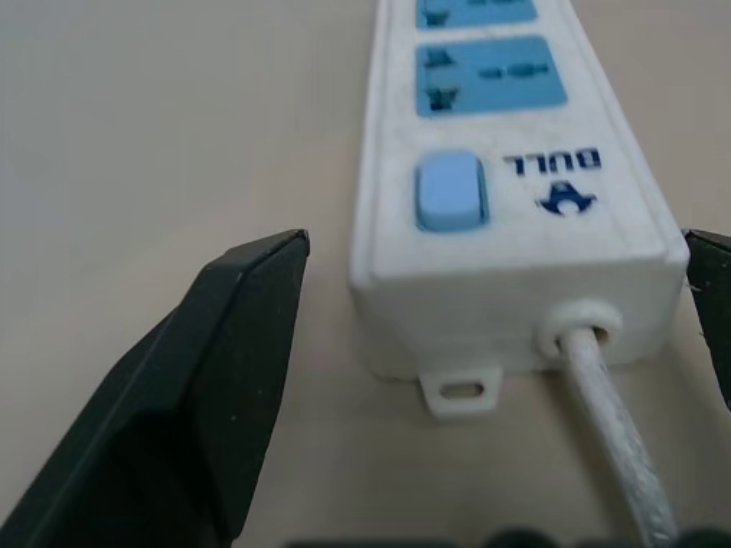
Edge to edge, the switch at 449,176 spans 1 centimeter.
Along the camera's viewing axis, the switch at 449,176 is 10 centimeters out.
